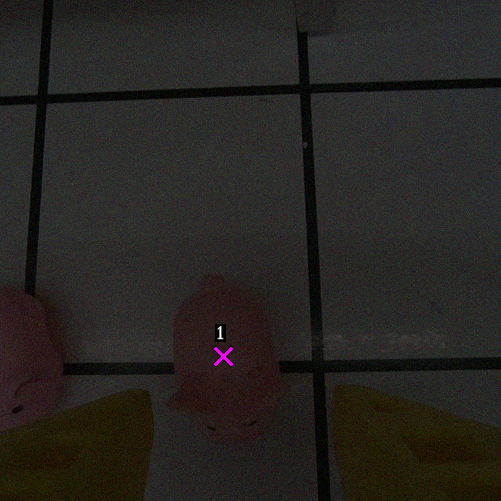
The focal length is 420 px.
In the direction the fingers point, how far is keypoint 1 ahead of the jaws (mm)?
22mm.
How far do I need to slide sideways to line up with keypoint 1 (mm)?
5mm to the left.
